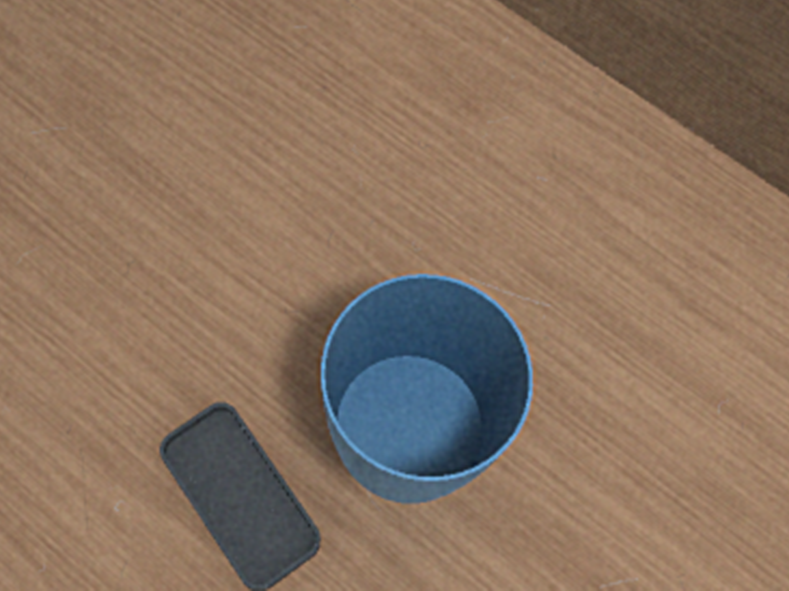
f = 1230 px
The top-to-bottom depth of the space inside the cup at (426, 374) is 0.09 metres.
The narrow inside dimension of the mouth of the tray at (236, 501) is 0.04 metres.
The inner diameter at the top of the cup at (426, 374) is 0.08 metres.
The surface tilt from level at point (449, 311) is 87 deg.
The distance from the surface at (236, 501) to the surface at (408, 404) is 0.09 metres.
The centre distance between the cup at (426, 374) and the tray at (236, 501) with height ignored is 0.08 metres.
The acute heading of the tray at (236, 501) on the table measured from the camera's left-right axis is 53 deg.
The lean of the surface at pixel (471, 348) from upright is 5 deg.
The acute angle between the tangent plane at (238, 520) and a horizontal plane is 0 deg.
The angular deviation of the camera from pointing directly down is 19 deg.
